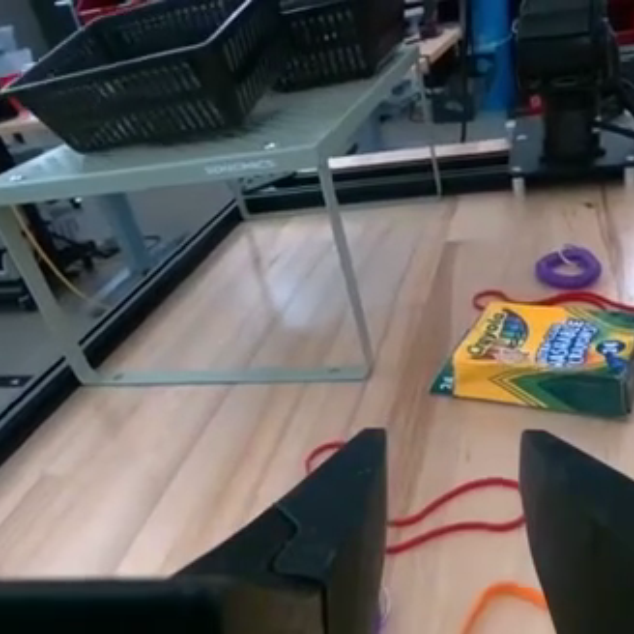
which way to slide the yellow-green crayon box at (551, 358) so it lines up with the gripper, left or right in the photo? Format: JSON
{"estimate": "left"}
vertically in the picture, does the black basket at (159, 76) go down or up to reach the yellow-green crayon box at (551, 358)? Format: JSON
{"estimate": "down"}
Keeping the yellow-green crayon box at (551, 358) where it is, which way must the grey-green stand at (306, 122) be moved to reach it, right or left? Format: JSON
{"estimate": "right"}
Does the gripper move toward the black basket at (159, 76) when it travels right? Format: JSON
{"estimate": false}
